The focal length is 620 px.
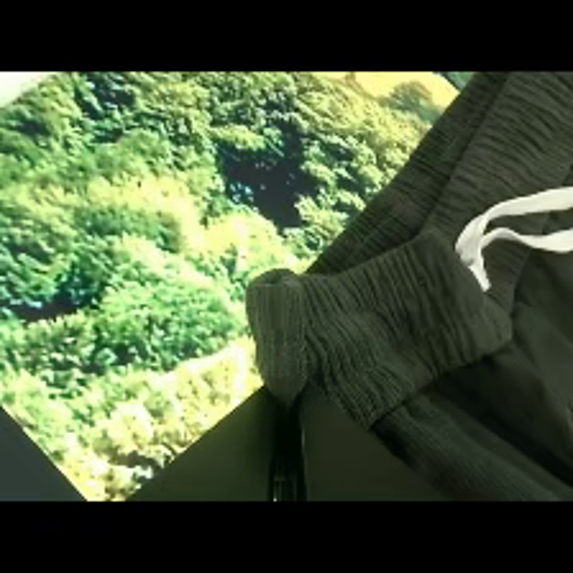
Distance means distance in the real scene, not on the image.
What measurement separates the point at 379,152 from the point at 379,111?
26mm

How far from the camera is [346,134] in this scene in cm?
31.8

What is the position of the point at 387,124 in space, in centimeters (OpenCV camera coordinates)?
(6.3, -9.1, 32.3)

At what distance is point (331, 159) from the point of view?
312 millimetres

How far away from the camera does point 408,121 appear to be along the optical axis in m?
0.33

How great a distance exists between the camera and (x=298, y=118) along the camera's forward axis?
31.9 centimetres

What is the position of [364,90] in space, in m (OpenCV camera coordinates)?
(0.052, -0.111, 0.329)

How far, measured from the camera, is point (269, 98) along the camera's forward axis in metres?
0.32

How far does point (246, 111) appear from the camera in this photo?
0.32 meters

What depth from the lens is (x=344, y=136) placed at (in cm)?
31.8

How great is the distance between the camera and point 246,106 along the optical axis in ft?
1.05

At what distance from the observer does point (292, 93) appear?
0.33m

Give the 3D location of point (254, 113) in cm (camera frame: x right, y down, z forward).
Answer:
(-0.7, -9.5, 31.8)
